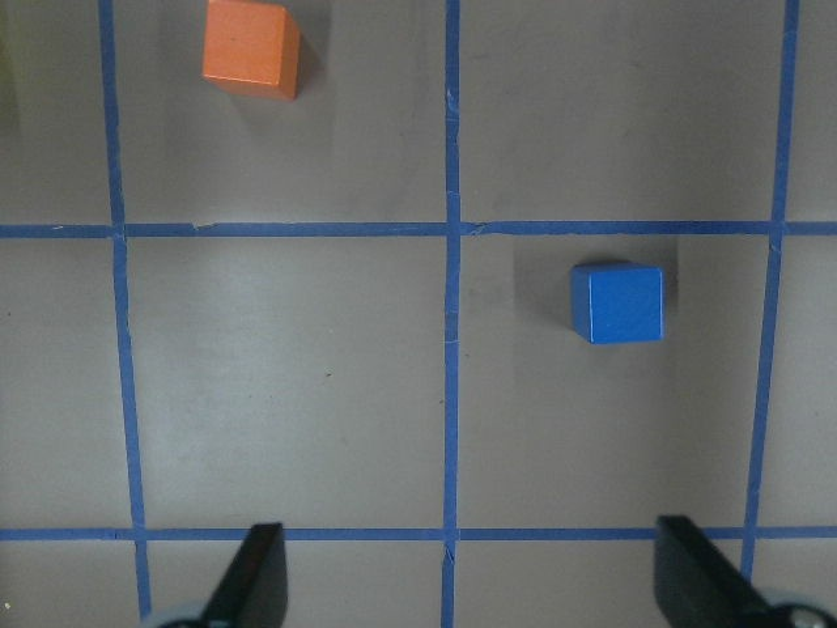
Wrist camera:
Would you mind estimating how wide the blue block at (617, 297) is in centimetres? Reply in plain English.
A grasp on the blue block at (617, 297) requires a jaw opening of about 6.3 cm.
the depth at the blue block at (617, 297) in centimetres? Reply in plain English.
Measured from the camera, the blue block at (617, 297) is 40.2 cm away.
